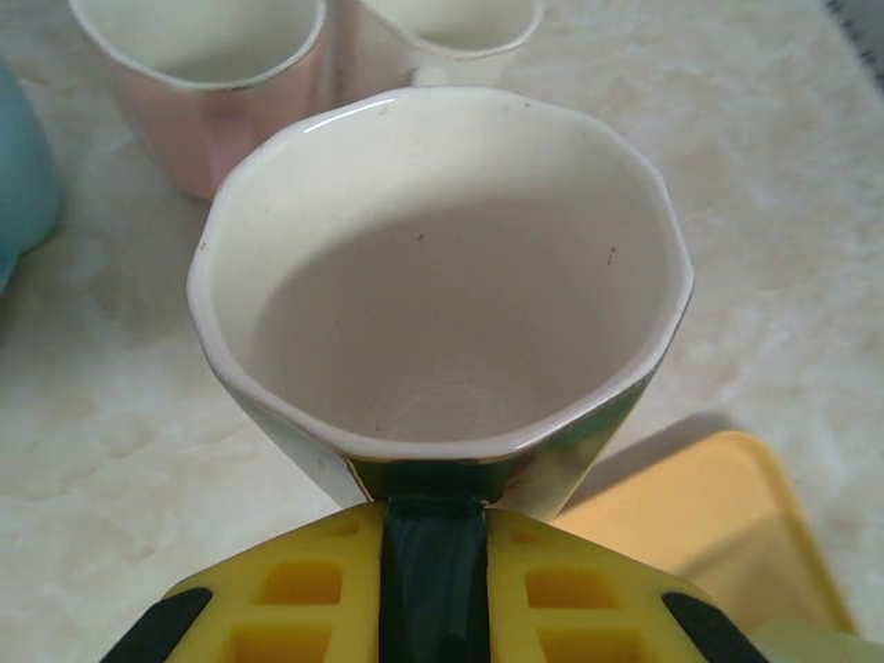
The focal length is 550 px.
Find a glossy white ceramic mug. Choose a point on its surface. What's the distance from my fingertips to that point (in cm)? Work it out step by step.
Where the fingertips would meet: at (437, 534), depth ≈ 9.4 cm
Glossy white ceramic mug: at (439, 282), depth ≈ 14.7 cm
Forward = object depth - fingertip depth = 14.7 - 9.4 = 5.3 cm
Right of the fingertips ≈ 0.1 cm
Down from the fingertips ≈ -4.9 cm
Straight-line distance = √(forward² + right² + down²) = √(5.3² + 0.1² + (-4.9)²) = 7.2 cm
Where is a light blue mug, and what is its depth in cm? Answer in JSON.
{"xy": [29, 176], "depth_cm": 20.8}
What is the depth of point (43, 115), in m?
0.266
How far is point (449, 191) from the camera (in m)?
0.128
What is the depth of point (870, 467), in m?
0.345
